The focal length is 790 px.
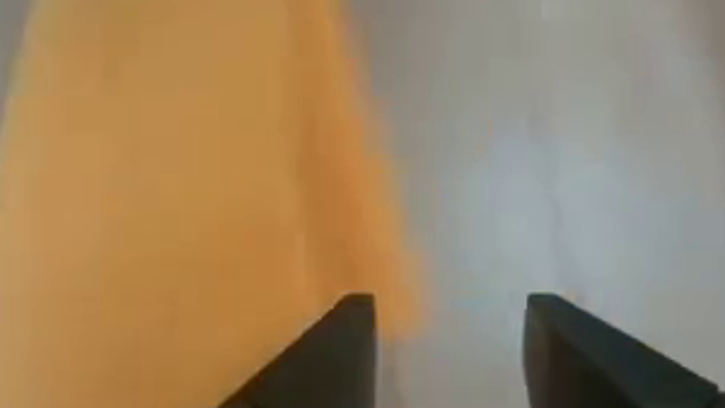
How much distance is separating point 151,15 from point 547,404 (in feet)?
0.401

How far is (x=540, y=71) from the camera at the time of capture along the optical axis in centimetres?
16.9

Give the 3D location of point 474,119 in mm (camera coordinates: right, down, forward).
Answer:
(24, -18, 167)

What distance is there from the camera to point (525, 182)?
165 mm

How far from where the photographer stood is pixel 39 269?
16.1cm

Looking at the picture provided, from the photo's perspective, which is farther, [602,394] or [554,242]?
[554,242]

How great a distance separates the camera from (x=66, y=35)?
0.166 m

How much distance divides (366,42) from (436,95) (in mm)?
19

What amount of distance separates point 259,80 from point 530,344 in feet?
0.308

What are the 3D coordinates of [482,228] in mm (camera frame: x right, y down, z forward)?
(25, 5, 163)

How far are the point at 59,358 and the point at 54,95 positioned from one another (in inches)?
2.14

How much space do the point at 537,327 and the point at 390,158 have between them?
0.248 feet

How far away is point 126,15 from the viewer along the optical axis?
0.558ft

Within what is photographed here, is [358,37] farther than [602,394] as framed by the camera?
Yes

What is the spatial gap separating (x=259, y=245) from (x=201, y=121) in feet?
0.097

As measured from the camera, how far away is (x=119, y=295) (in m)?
0.163

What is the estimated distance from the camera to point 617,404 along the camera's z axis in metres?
0.073

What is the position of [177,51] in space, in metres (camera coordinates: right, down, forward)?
(-0.040, -0.033, 0.171)

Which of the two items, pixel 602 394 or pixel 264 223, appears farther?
pixel 264 223

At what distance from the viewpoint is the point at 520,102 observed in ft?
0.550

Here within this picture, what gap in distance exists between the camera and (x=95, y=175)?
0.165 meters
